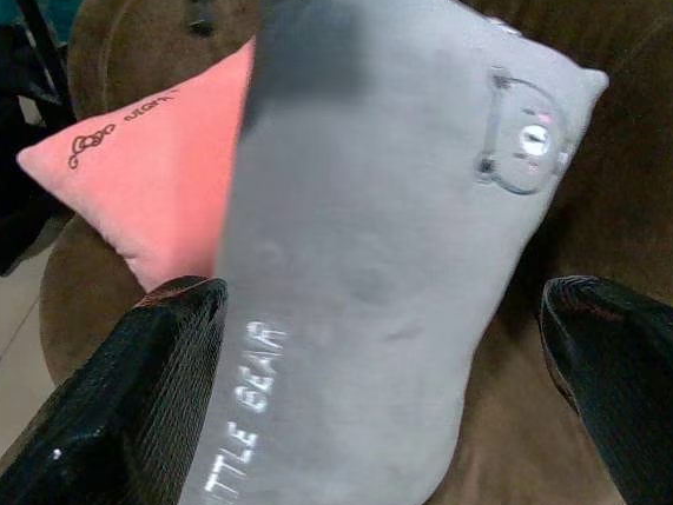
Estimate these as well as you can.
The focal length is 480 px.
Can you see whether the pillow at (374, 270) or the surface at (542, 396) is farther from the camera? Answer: surface at (542, 396)
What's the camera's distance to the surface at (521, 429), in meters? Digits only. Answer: 0.46
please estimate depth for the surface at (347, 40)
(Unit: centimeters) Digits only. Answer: 27
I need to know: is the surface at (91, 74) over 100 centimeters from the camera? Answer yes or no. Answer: No
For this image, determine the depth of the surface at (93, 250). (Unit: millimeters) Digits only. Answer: 544
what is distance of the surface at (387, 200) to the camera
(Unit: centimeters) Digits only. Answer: 27
